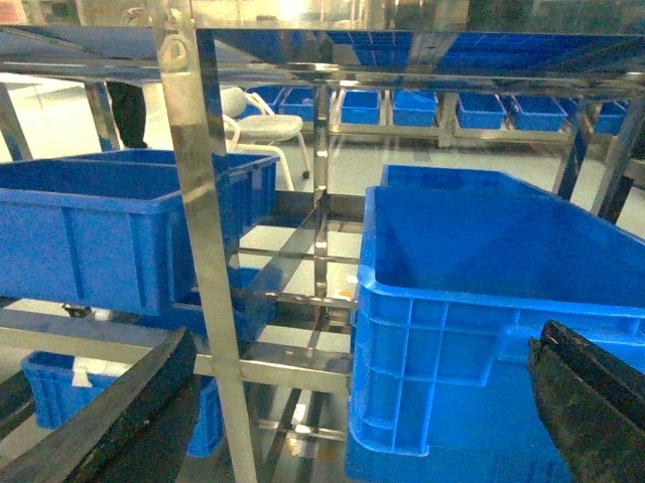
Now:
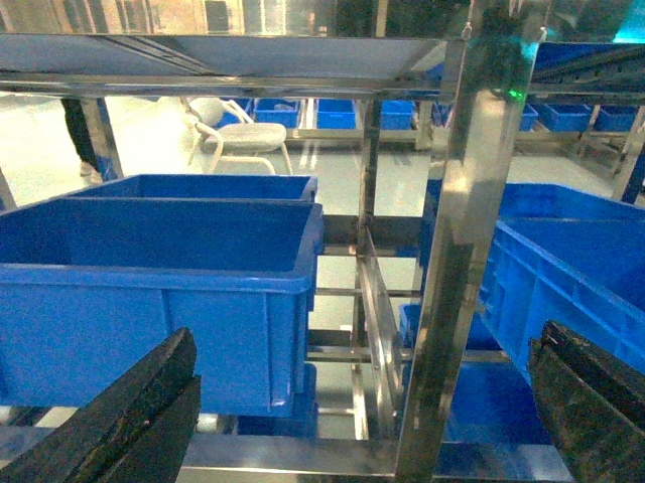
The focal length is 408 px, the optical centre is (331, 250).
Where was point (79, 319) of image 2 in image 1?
[11, 230]
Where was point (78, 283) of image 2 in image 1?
[4, 200]
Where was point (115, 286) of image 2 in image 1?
[31, 205]
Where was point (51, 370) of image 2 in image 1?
out of view
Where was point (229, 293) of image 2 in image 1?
[105, 213]
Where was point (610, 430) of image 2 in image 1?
on the gripper
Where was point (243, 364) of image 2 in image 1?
[121, 271]
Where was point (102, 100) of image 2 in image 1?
[101, 84]
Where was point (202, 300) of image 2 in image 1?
[88, 218]
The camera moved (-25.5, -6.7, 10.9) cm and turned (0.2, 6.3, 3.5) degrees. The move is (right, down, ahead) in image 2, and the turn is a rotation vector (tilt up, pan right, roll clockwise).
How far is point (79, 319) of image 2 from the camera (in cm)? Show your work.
Match in image 1: (11, 230)
Lens distortion: small
Without the rotation = (11, 230) rotated by (-0.2, -6.3, -3.5) degrees = (-69, 252)
Disparity in x = -69 − 79 = -148 px
Pixels from centre = -69 − 331 = -400 px
Depth = (focal length × move right − pixels from centre × move ahead) / disparity = (408 × (-25.5) − (-400) × 10.9) / (-148) = (-10404 − (-4360)) / (-148) = -6044 / (-148) = 40.8 cm
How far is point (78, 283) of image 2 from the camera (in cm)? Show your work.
Match in image 1: (4, 200)
Lens distortion: small
Without the rotation = (4, 200) rotated by (-0.2, -6.3, -3.5) degrees = (-80, 220)
Disparity in x = -80 − 78 = -158 px
Pixels from centre = -80 − 331 = -411 px
Depth = (focal length × move right − pixels from centre × move ahead) / disparity = (408 × (-25.5) − (-411) × 10.9) / (-158) = (-10404 − (-4479.9)) / (-158) = -5924.1 / (-158) = 37.5 cm
